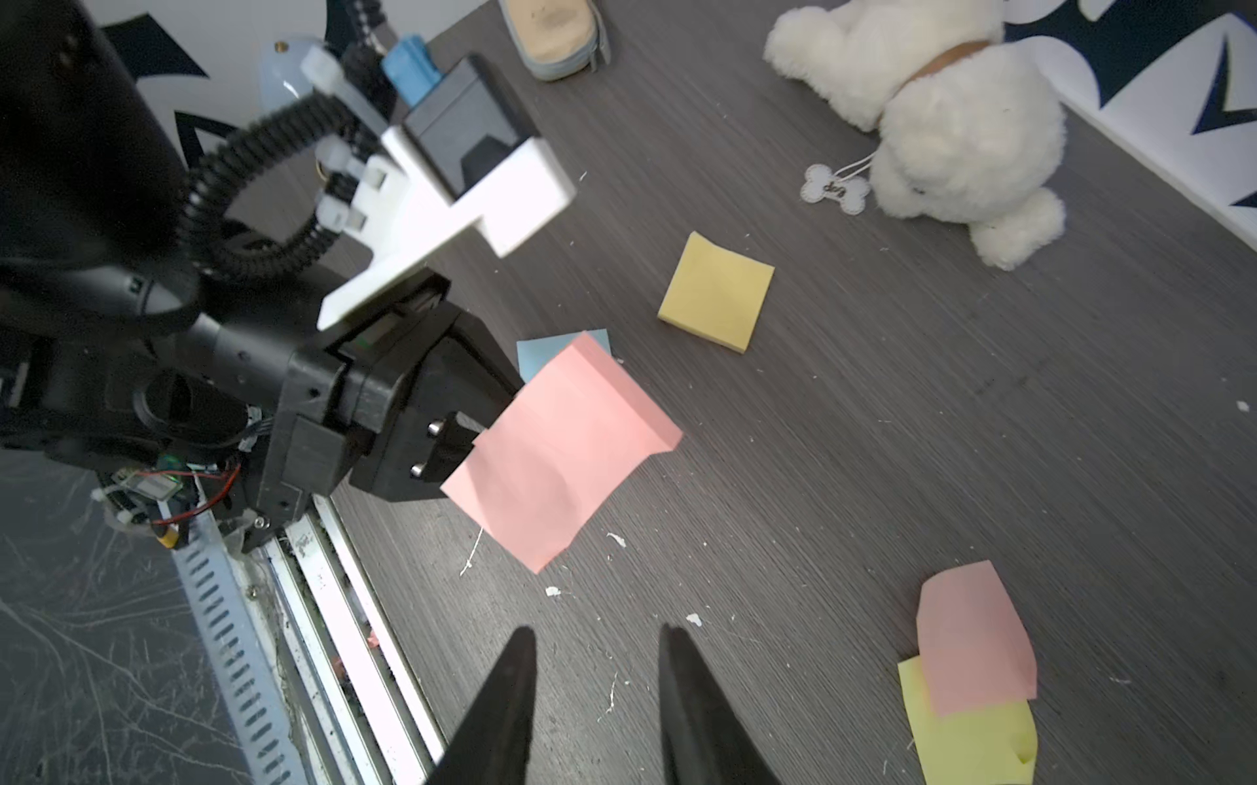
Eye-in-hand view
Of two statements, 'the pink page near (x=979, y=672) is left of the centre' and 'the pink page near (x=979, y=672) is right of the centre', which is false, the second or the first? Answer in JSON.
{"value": "the first"}
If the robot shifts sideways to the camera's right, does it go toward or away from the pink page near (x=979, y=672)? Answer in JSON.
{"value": "toward"}
